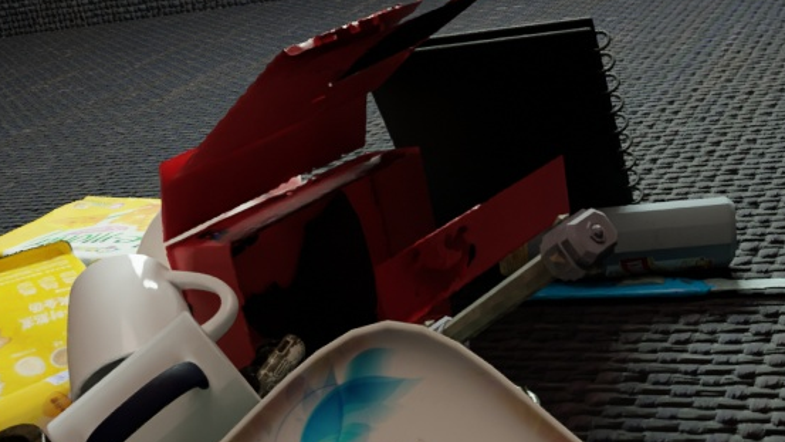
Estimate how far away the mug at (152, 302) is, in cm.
77.1
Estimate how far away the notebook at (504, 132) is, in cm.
95.6
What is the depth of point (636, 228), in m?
0.916
